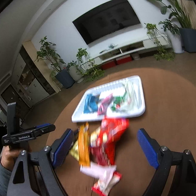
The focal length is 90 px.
In this picture, how far from the camera is the white tray near (141, 90)? A rough figure will do.
Answer:
About 29 centimetres from the camera.
Could you check if the point at (173, 61) is closer to the camera than 300 centimetres? Write 1 for yes and 0 for no.
Answer:
1
Say how far the brown tabletop near (180, 113) is from the white tray near (141, 90). A rough figure will do.
Answer:
They're about 16 centimetres apart.
Distance of the brown tabletop near (180, 113) from camera < 40 centimetres? Write 1 for yes and 0 for no.
Answer:
1
closer to camera: the point at (168, 66) or the point at (113, 57)?
Answer:
It looks like the point at (168, 66) is nearer.
Could you estimate how far the point at (179, 98) is from the camera? A rough figure will do.
Answer:
Estimated at 21 centimetres.
Going by depth from the camera, is the point at (95, 28) the nearer one relative to the point at (35, 47)? Write 1 for yes and 0 for no.
Answer:
1
